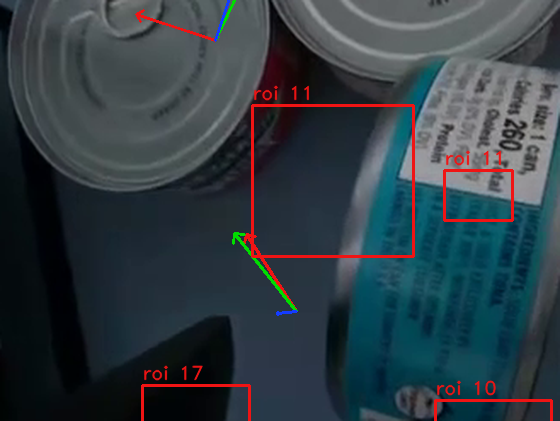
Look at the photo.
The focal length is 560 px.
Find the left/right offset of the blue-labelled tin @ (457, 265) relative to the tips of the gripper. Right: 7 mm.
